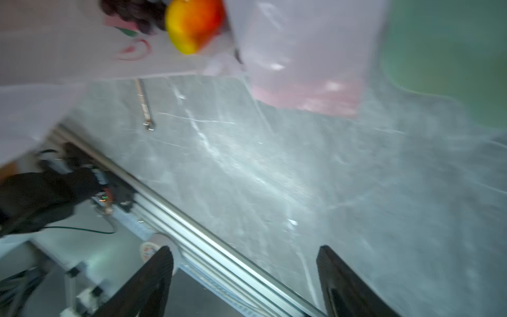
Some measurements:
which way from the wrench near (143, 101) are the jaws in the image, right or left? Right.
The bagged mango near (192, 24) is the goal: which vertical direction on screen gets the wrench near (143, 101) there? Up.
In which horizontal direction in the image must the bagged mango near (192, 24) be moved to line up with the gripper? Right.
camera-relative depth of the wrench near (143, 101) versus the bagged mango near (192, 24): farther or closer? Farther.
